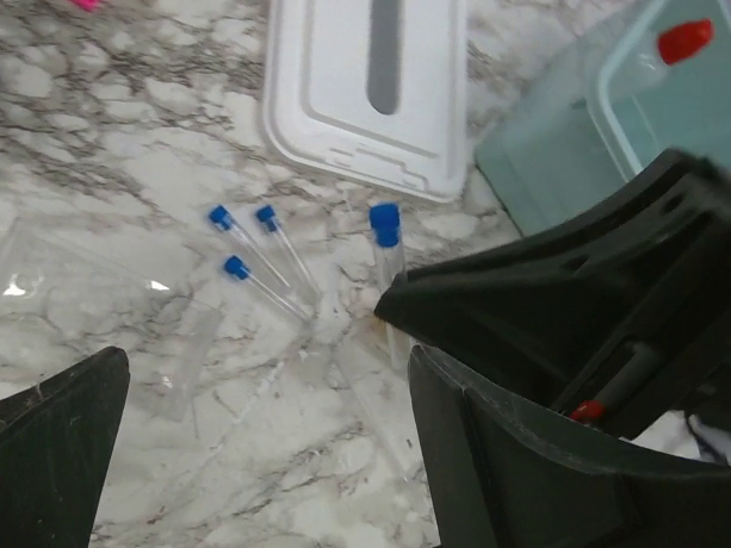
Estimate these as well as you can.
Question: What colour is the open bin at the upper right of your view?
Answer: The bin is a pale teal colour.

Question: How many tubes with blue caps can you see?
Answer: Four tubes

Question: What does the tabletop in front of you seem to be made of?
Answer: Marble or marble-effect material

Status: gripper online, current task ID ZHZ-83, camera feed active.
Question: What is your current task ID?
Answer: My current task ID is ZHZ-83.

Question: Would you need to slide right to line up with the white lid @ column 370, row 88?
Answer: Yep

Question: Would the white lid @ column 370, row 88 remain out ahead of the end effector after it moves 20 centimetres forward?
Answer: Yep

